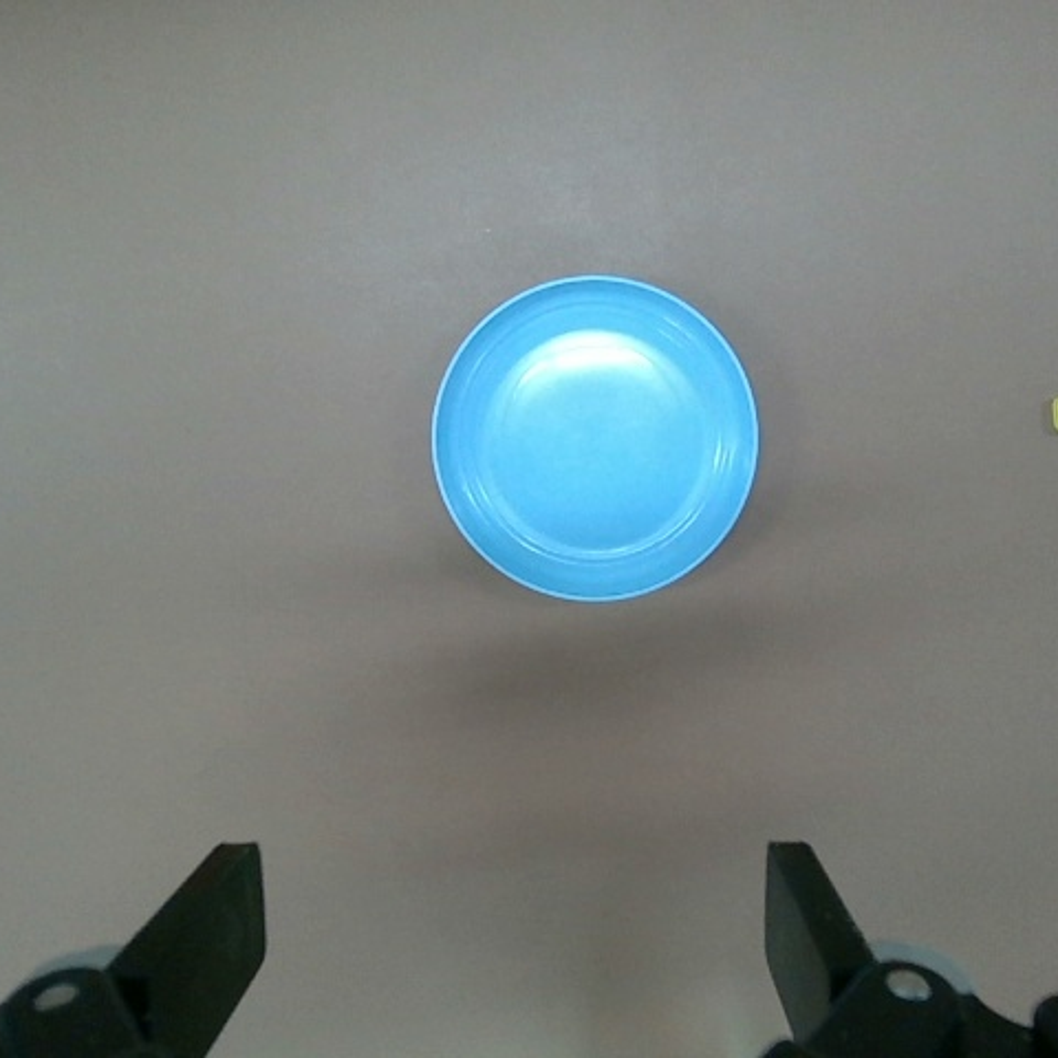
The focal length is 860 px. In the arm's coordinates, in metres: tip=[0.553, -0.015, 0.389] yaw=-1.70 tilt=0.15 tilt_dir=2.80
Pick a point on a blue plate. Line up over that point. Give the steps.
Blue plate: pixel (596, 430)
Going straight down, the gripper lands at: (573, 491)
Offset right in the picture ≈ 0.015 m
Offset up in the picture ≈ 0.037 m
Picture right, in the arm's axes = (cos(yaw), sin(yaw)) = (cos(-1.70), sin(-1.70)) = (-0.129, -0.992)
Picture up, in the arm's axes = (-sin(yaw), cos(yaw)) = (0.992, -0.129)
Move = offset right × picture right + offset up × picture up = 0.015 × (-0.129, -0.992) + 0.037 × (0.992, -0.129) = (0.035, -0.020) m
New position = tip + move = (0.553, -0.015) + (0.035, -0.020) = (0.588, -0.035) m
Distance to move = √(0.035² + (-0.020)²) = 0.040 m
Lined up before moving (within 0.02 m)? 0.040 ≥ 0.02, so no
